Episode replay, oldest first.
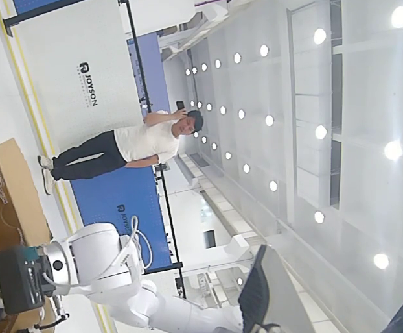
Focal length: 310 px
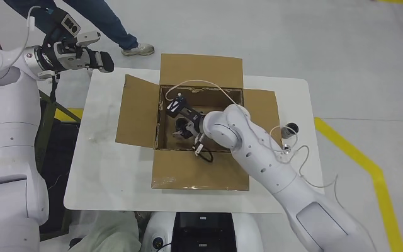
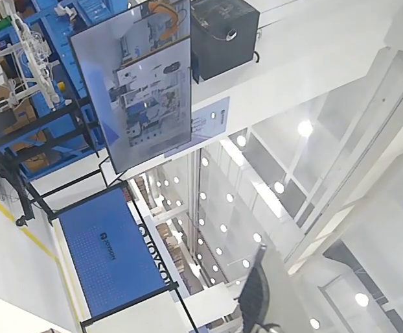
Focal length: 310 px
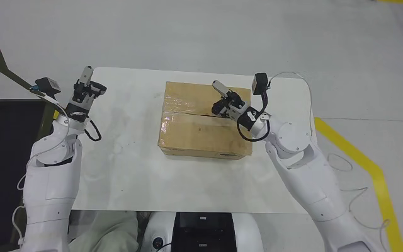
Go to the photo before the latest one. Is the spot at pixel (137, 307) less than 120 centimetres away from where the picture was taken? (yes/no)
No

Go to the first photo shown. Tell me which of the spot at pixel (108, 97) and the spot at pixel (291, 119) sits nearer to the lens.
The spot at pixel (108, 97)

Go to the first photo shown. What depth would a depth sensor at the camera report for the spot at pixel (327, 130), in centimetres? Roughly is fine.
584 centimetres

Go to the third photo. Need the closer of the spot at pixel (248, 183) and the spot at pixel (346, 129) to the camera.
The spot at pixel (346, 129)

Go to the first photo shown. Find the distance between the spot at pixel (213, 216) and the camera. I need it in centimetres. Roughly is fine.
723 centimetres

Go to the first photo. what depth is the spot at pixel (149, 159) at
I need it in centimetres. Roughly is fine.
313 centimetres

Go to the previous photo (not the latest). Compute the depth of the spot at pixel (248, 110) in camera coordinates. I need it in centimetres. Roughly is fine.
413 centimetres

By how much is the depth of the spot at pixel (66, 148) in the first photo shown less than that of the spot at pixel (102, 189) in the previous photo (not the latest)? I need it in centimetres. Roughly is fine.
75 centimetres

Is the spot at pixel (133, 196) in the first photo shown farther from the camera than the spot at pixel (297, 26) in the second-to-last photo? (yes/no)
No

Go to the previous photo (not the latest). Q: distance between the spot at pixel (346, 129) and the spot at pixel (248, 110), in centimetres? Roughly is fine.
175 centimetres

